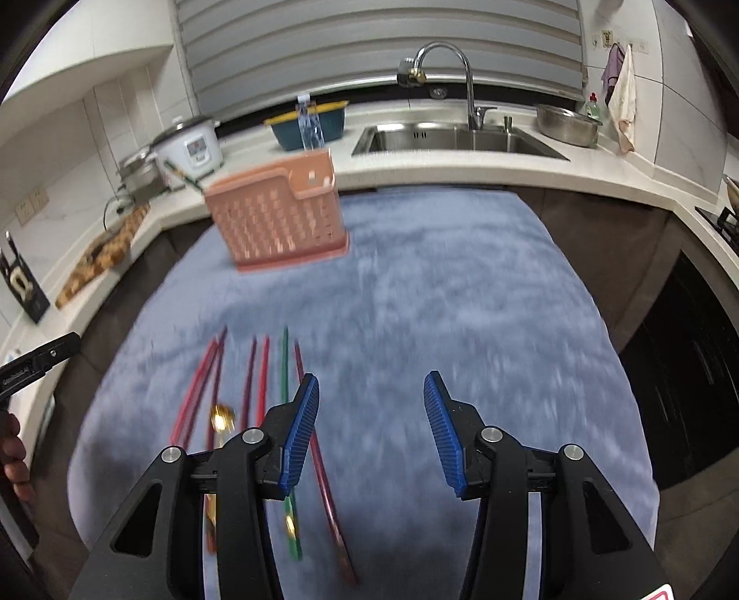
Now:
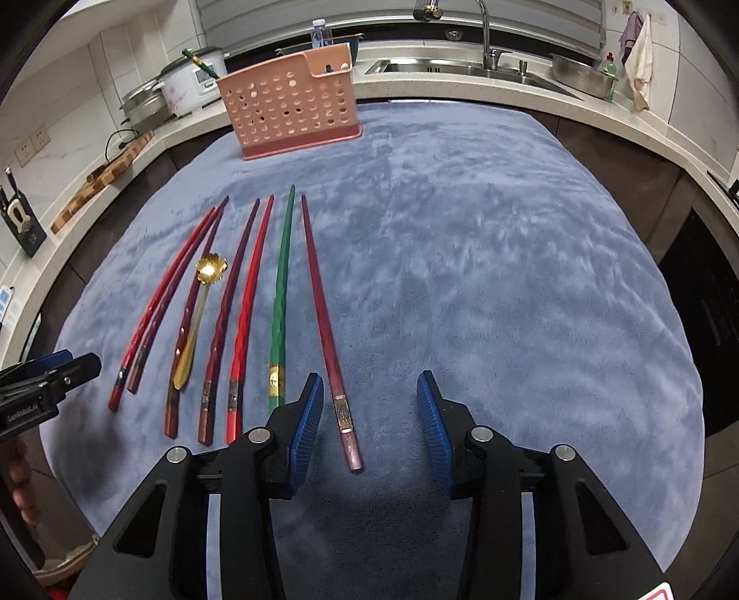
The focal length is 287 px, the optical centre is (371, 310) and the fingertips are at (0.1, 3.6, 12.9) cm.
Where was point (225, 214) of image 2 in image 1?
[226, 351]
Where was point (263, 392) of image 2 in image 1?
[282, 531]
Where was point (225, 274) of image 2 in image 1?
[236, 424]
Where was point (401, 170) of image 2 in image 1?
[385, 311]
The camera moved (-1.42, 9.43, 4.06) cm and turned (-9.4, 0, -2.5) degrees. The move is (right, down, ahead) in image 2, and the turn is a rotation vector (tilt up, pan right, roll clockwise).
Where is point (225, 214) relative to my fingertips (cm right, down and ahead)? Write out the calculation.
In image 1: (226, 351)
Lens distortion: too large to triangulate
Estimated depth ≈ 27.1 cm
Right of the camera ≈ -15.9 cm
Down from the camera ≈ -10.4 cm
Offset = (right, down, depth) − fingertips = (-15.9, -10.4, 27.1) − (0.1, 3.6, 12.9) = (-16.0, -14.0, 14.2) cm
If I closed now, would that point be between the fingertips? no
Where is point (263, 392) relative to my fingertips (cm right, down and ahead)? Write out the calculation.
In image 1: (282, 531)
Lens distortion: too large to triangulate
Estimated depth ≈ 15.3 cm
Right of the camera ≈ -6.3 cm
Down from the camera ≈ 4.8 cm
Offset = (right, down, depth) − fingertips = (-6.3, 4.8, 15.3) − (0.1, 3.6, 12.9) = (-6.4, 1.2, 2.4) cm
If I closed now, would that point be between the fingertips? no
